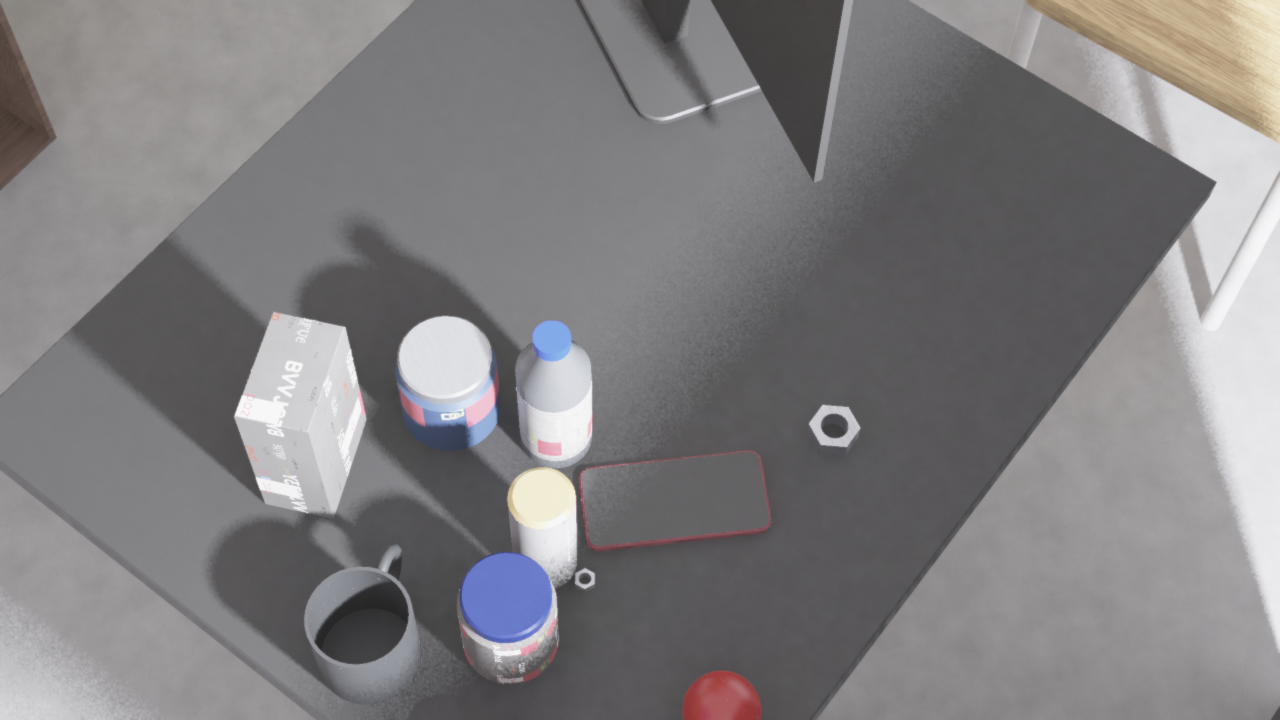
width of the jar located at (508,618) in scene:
0.08 m.
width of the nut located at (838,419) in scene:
0.04 m.
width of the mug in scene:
0.09 m.
